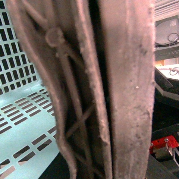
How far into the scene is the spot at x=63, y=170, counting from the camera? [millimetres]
58 mm

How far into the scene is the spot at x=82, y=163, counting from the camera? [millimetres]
65 mm

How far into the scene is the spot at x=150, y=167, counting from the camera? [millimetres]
61 mm

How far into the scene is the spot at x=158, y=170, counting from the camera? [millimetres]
60 mm

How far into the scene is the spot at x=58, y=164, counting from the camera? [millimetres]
60 mm

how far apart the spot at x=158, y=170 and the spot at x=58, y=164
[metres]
0.040 m

